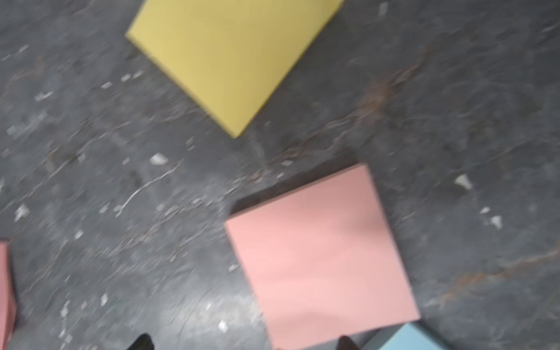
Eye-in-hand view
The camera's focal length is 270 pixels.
Which is at less depth: point (224, 24) or point (20, 206)?
1: point (224, 24) 2: point (20, 206)
Answer: 1
How far is point (159, 210) located from point (507, 162)?
1: 293 mm 2: 190 mm
Answer: 2
How much distance separates the camera from point (286, 73)?
1: 140 mm 2: 273 mm 3: 71 mm
Answer: 1
distance camera point (122, 210)
1: 273 mm 2: 60 mm 3: 100 mm 4: 165 mm
Answer: 4
Estimate the camera's range to point (507, 162).
1: 246 mm 2: 147 mm
Answer: 2
